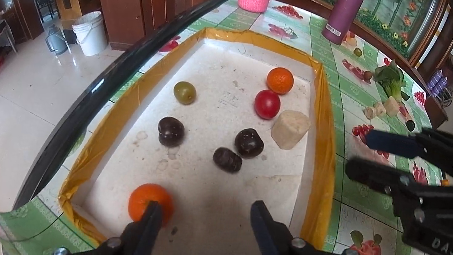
Q: How far is the tomato near (266,104) from where the picture was taken? Answer in cm.
A: Estimated at 19.1 centimetres.
Q: Give the true size of the dark wrinkled fruit near (226,160) along its longest axis. Answer in cm.
A: I'd say 2.7 centimetres.
Q: For a 3.8 centimetres opening, is the dark wrinkled fruit near (226,160) narrow enough?
A: yes
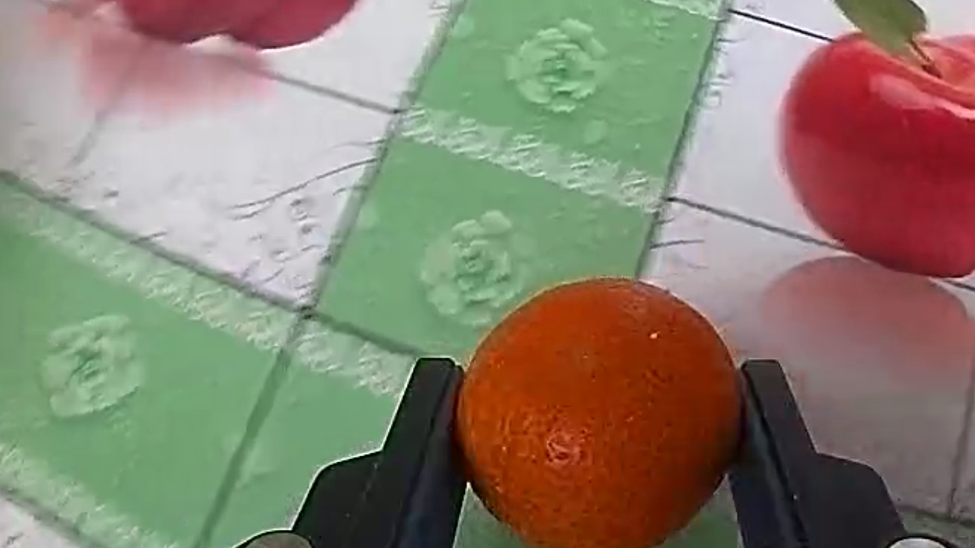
Q: How far is the orange near (598,415) from where the picture was taken? Answer in cm.
A: Estimated at 9.8 centimetres.
Q: For a 8 centimetres opening, is the orange near (598,415) narrow enough?
A: yes
